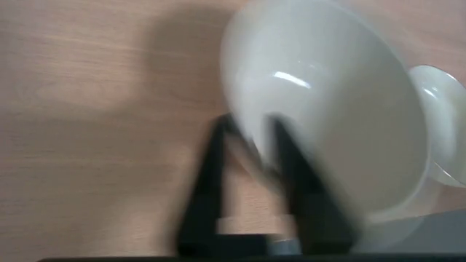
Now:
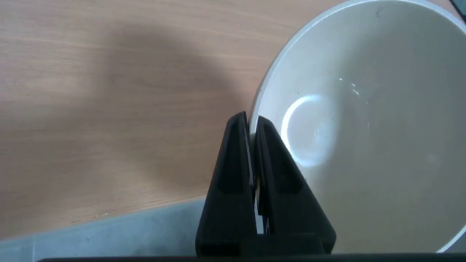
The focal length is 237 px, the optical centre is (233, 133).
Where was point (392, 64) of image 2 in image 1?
out of view
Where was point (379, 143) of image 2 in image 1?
out of view
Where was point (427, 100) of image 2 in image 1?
out of view
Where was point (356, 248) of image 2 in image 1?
out of view
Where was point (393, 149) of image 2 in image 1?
out of view
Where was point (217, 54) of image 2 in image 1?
hidden
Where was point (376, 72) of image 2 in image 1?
out of view
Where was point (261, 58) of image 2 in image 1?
hidden
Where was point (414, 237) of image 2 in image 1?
out of view
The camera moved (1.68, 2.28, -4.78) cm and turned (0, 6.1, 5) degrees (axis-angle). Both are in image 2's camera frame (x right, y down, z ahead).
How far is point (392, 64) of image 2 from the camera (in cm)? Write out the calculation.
Same point in image 1: out of view, so can't triangulate
Depth ≈ 14.9 cm
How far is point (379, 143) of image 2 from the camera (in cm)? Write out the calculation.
Same point in image 1: out of view, so can't triangulate
Depth ≈ 16.7 cm
